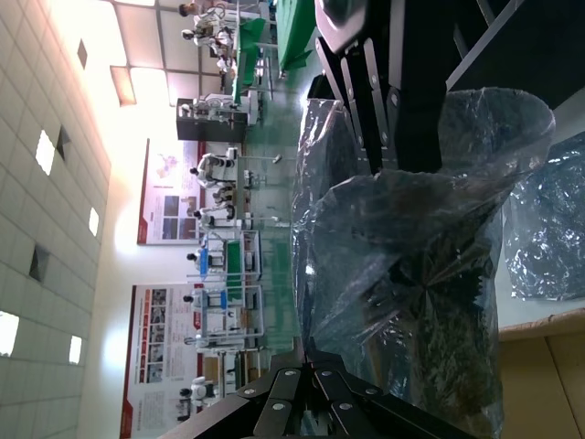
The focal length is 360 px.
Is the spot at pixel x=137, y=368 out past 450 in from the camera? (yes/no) No.
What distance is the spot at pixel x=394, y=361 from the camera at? About 7.3 in.
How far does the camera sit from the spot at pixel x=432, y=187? About 6.4 in.
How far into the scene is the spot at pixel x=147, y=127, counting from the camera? About 321.6 in.
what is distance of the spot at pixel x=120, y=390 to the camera About 249.6 in.
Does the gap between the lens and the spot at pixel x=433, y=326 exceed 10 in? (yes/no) No.
